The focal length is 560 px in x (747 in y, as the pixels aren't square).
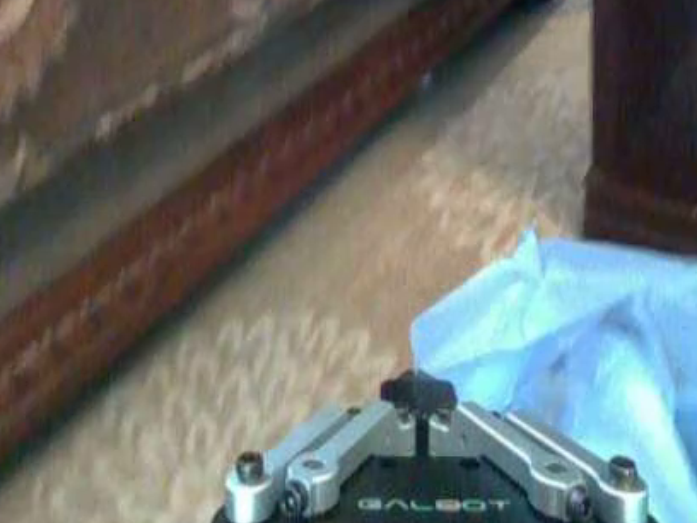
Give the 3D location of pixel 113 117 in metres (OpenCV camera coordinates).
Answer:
(-0.202, -0.095, 0.492)

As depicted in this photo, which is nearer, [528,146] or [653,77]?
[653,77]

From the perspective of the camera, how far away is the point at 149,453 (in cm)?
62.7

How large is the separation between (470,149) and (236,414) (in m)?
0.472

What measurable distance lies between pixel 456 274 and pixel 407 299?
0.067 metres

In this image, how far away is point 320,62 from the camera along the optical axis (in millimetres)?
743

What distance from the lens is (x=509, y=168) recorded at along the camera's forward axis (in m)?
0.806

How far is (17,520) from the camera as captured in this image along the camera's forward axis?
613 millimetres

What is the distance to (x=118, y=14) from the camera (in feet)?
1.568

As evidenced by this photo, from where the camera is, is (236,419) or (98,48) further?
(236,419)

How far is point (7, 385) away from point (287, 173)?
1.127 ft

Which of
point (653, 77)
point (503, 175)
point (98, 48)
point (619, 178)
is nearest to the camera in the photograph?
point (98, 48)

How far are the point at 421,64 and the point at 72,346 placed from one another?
0.571m

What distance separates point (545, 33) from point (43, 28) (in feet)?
3.072

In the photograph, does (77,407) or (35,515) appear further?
(77,407)

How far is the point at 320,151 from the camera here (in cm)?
75.3

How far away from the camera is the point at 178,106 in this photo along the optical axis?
61.3 cm

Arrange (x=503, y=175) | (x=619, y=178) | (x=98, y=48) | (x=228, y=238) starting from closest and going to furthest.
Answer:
1. (x=98, y=48)
2. (x=619, y=178)
3. (x=228, y=238)
4. (x=503, y=175)

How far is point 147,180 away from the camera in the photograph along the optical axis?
2.010 feet

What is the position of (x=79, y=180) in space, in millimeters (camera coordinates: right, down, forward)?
(-263, -61, 562)

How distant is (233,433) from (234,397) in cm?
4.1

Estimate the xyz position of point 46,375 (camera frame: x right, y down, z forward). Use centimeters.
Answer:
(-29.4, 8.2, 57.3)

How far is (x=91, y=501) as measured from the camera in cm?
60.4
